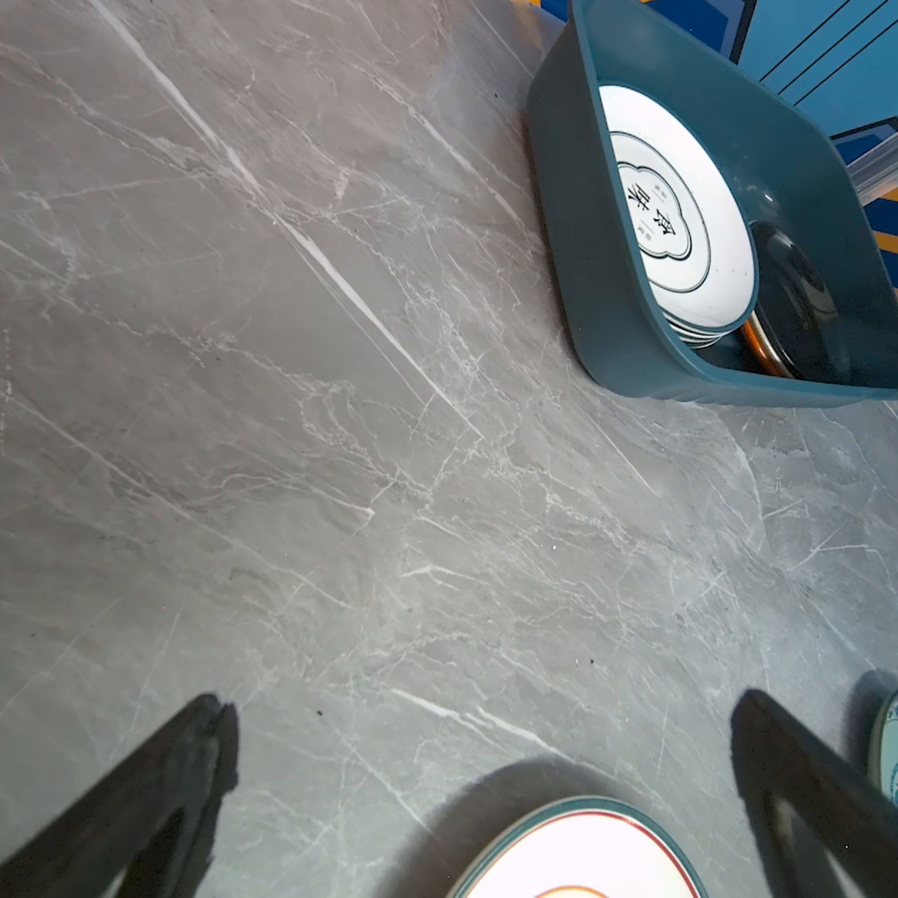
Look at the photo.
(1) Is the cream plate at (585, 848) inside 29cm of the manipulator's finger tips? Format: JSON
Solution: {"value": true}
